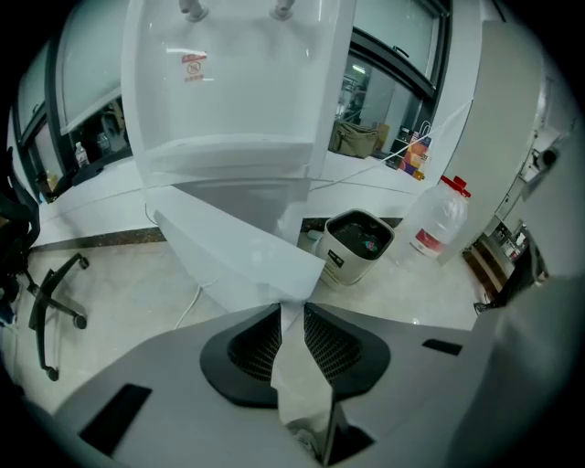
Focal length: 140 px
Would you say the point at (345, 295) sits under 31 in away from the camera? True or false?
=> True
Estimate the distance from the camera to the point at (398, 181). No need to be exact. Reply in plain English.
=> The z-distance from the camera to the point at (398, 181) is 24 in.
Ranking the point at (313, 189) and the point at (326, 356) by distance from the camera, which comes out farther? Reply in plain English.
=> Depth comparison of the point at (313, 189) and the point at (326, 356): the farther is the point at (313, 189).
Can you estimate how far the point at (398, 181) is from the point at (326, 356)? No need to be exact. Reply in plain English.
=> The point at (398, 181) lies at a distance from the point at (326, 356) of about 34 in.
For this photo, is the point at (412, 249) or the point at (251, 112) closer to the camera? Reply in plain English.
=> In this photo, of the point at (412, 249) and the point at (251, 112), the one closer to the camera is the point at (251, 112).
How far are the point at (412, 249) and the point at (345, 295) from each other? No need to be exact. Reply in plain English.
=> The Euclidean distance from the point at (412, 249) to the point at (345, 295) measures 16 in.
In this picture, how far from the camera is the point at (231, 174)? No need to be exact. Reply in plain English.
=> The distance from the camera to the point at (231, 174) is 7 in.
